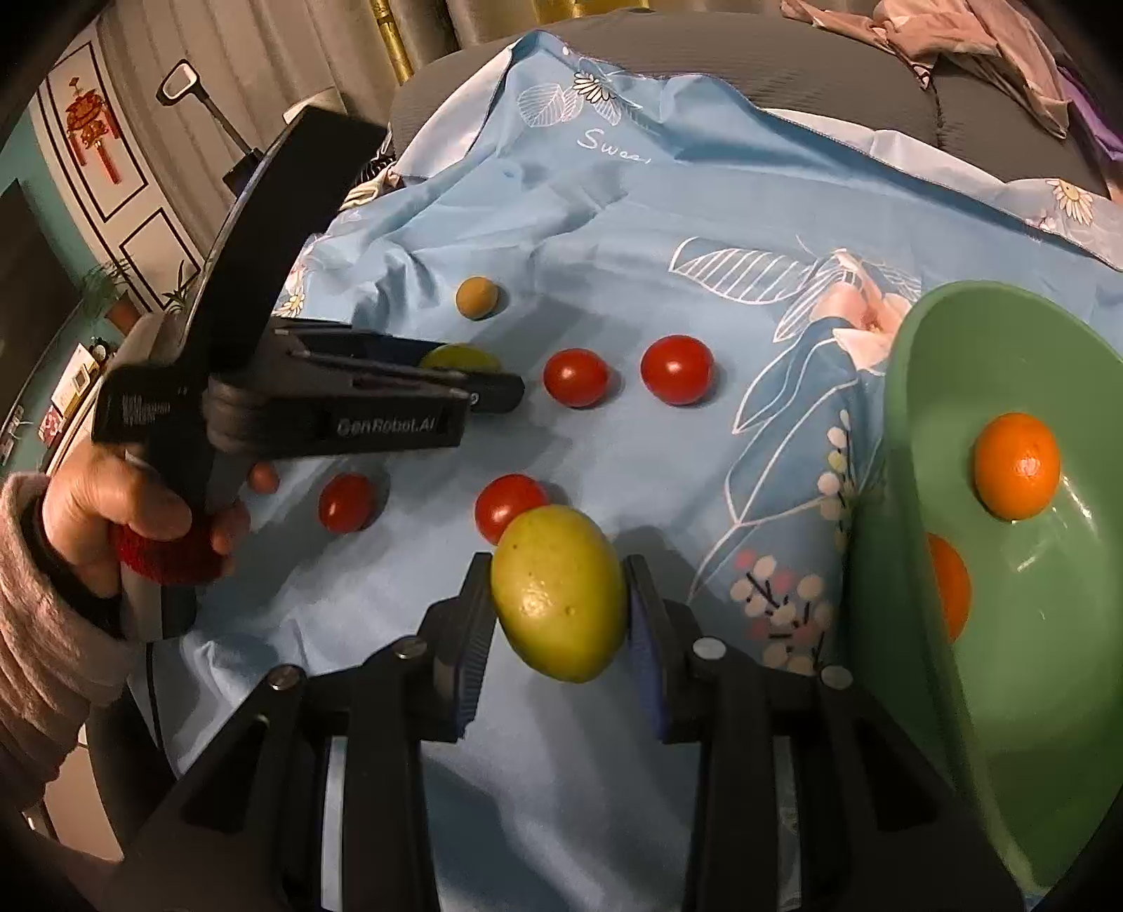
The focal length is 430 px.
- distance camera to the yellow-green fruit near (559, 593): 0.093 m.
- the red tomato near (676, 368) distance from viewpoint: 0.171 m.
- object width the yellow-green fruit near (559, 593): 0.031 m.
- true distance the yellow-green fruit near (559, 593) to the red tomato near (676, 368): 0.114 m.
